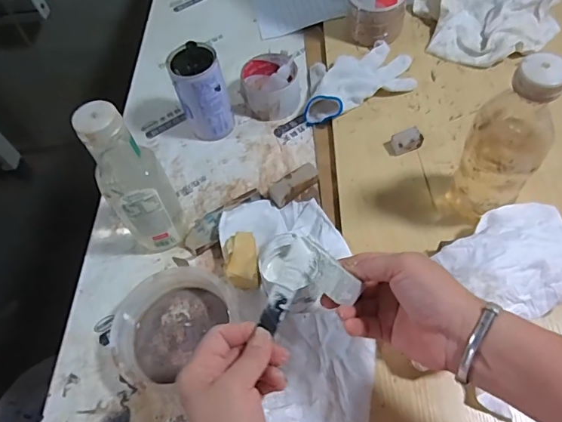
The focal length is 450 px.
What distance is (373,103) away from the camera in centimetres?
62.9

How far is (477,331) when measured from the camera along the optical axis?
296 mm

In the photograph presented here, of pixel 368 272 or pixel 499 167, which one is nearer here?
pixel 368 272

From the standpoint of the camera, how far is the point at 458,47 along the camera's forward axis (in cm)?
65.9

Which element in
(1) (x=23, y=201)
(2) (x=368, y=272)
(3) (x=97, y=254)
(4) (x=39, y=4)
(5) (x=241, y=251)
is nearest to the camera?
(2) (x=368, y=272)

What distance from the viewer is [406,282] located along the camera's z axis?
0.33 metres

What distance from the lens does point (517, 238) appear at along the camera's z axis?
1.389 feet

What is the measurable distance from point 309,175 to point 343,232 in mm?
93

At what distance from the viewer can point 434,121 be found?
0.61 m

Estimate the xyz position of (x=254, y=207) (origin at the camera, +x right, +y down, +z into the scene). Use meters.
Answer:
(-0.033, -0.004, 0.565)

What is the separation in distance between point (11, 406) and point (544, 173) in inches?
44.17

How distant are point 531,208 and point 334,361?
0.27m

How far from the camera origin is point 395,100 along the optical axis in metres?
0.63

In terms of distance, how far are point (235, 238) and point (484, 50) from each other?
457 mm

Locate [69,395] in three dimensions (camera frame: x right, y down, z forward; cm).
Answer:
(-22.0, 19.3, 47.8)

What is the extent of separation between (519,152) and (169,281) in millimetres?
384

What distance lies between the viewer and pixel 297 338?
0.48m

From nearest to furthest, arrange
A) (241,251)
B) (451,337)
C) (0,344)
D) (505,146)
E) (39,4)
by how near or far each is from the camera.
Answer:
1. (451,337)
2. (505,146)
3. (241,251)
4. (39,4)
5. (0,344)

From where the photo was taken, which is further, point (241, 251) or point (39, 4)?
point (39, 4)

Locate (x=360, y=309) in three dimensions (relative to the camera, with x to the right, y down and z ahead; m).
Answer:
(0.069, 0.085, 0.384)

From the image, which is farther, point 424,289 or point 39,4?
point 39,4

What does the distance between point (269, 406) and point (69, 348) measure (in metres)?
0.23

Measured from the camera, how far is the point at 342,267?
36.8 centimetres
